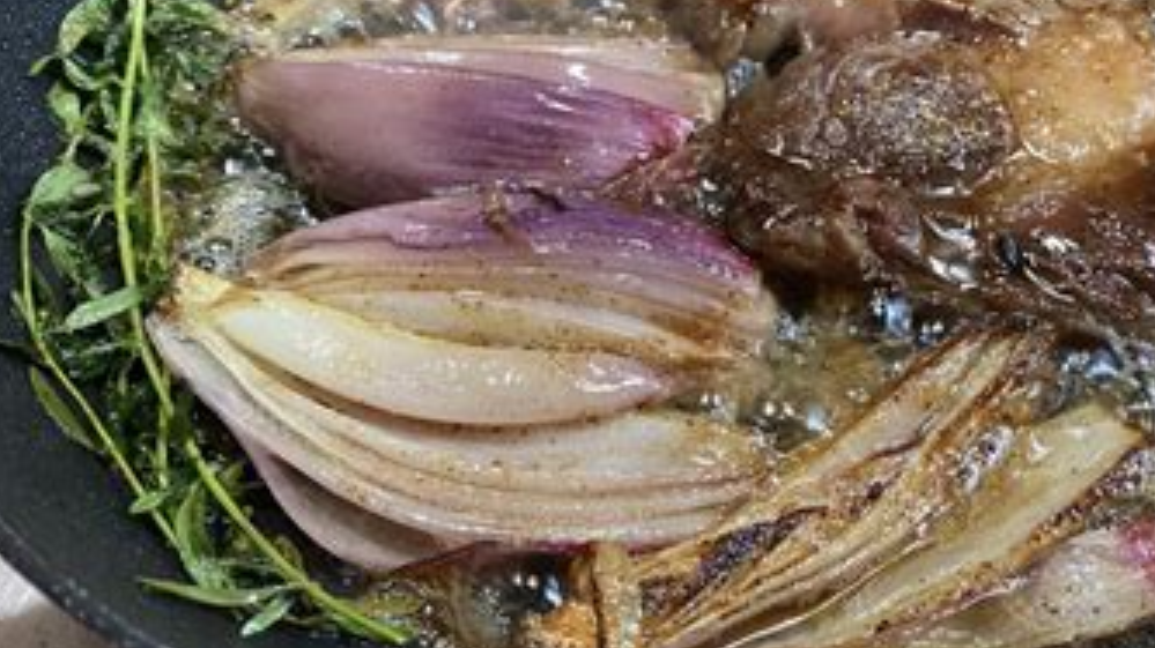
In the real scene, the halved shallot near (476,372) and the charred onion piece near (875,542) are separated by 2.5 inches, point to point.
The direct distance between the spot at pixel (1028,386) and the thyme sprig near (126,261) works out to 5.4 inches.
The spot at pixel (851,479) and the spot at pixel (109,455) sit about 4.2 inches from each other.
